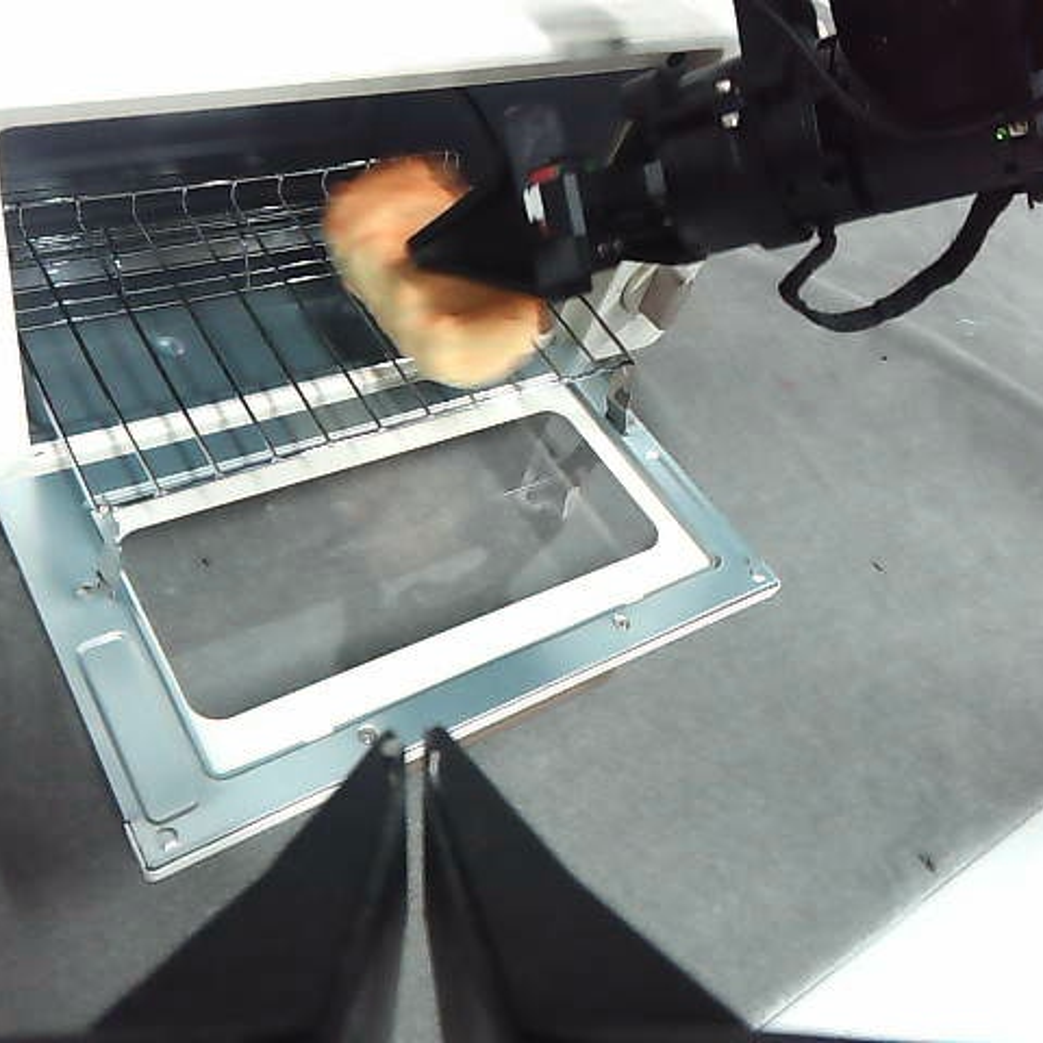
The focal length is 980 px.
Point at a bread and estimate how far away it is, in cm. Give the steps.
Position in the image: (420, 281)
Edges: (364, 170), (501, 379)
Size in the image = √((501 - 364)² + (379 - 170)²) = 250 px
Physical size ≈ 10.7 cm
Distance = focal length × physical size / size in the image = 980 × 10.7 / 250 = 41.9 cm
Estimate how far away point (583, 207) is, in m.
0.349
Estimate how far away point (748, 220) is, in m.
0.333
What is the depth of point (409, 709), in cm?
35.5
